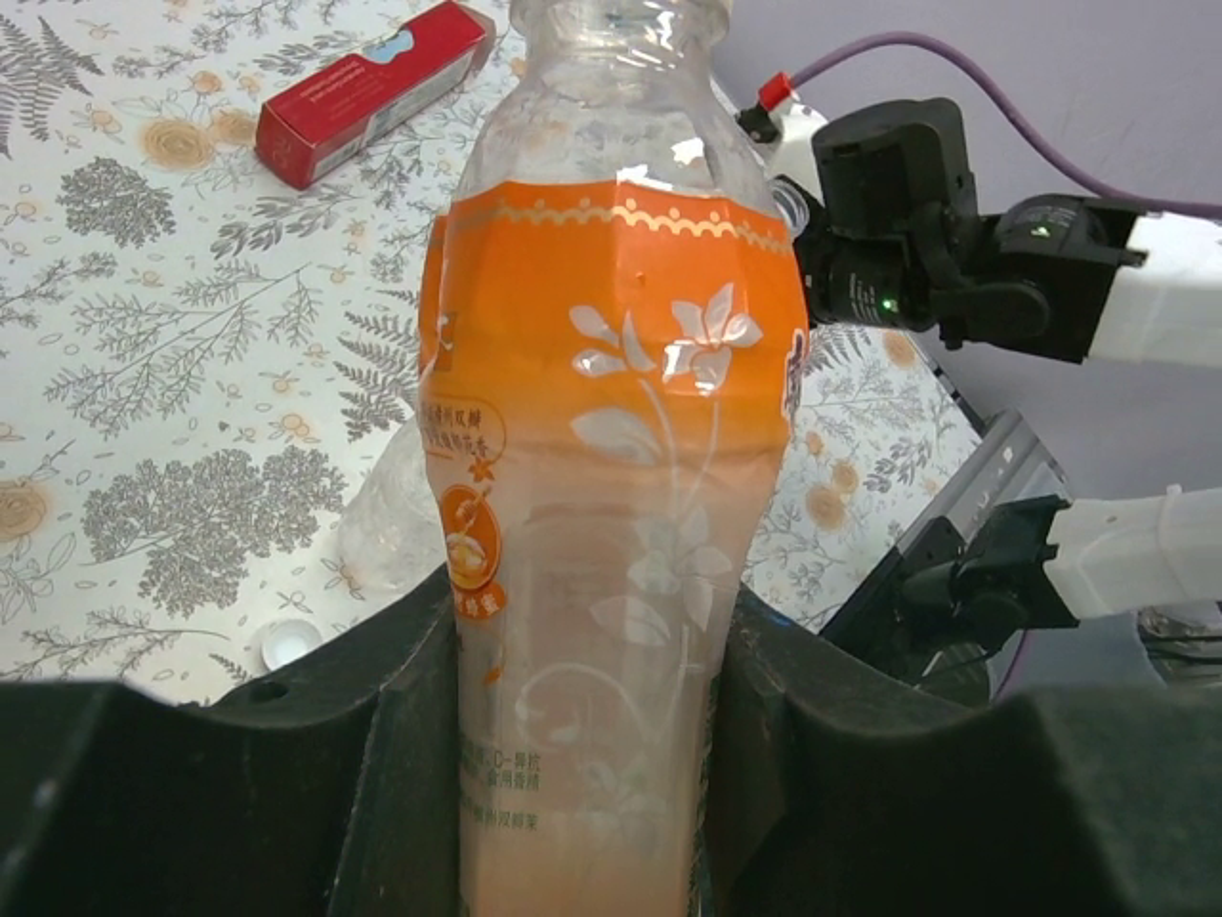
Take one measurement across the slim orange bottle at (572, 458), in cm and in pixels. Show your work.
Actual size ≈ 4.4 cm
Edges: (426, 458), (783, 458)
Size in the image = 783 - 426 = 357 px
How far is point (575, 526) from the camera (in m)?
0.09
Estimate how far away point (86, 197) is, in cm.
43.5
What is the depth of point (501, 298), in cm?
8.3
